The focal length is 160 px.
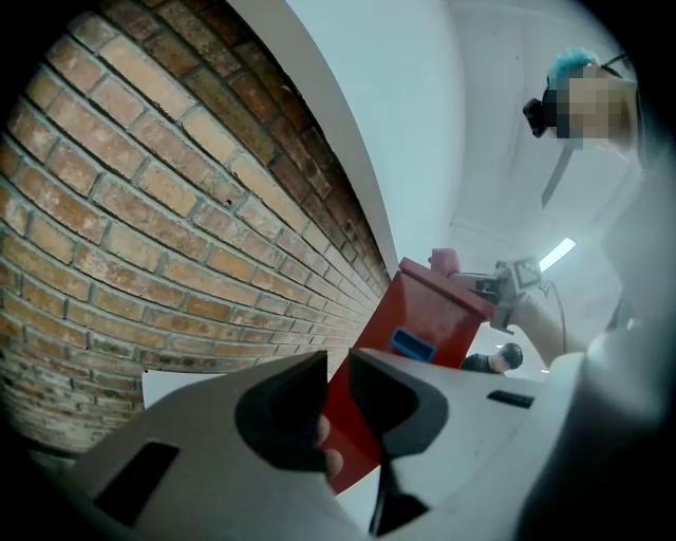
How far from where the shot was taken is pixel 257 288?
1.268 ft

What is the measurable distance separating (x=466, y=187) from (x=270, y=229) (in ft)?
7.685

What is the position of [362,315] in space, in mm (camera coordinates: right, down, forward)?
(174, 306, 1060)

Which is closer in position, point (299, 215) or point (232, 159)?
point (232, 159)

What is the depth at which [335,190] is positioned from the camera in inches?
17.64

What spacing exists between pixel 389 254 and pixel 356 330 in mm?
653

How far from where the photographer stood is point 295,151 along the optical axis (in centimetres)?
30.8

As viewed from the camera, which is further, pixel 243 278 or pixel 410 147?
pixel 410 147

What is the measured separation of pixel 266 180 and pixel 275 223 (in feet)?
0.328

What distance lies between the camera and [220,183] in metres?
0.232

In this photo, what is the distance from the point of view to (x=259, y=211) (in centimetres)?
31.5

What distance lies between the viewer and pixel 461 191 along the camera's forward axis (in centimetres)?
165.1

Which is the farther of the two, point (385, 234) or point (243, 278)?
point (385, 234)

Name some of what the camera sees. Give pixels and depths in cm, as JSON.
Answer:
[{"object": "box", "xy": [423, 318], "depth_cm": 25.8}, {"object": "cloth", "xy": [444, 259], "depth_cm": 31.0}]

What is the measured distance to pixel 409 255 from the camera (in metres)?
0.793

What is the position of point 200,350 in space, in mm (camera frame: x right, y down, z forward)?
(-351, 204, 308)

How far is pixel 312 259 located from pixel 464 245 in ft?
8.862

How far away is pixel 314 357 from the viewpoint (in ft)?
0.299
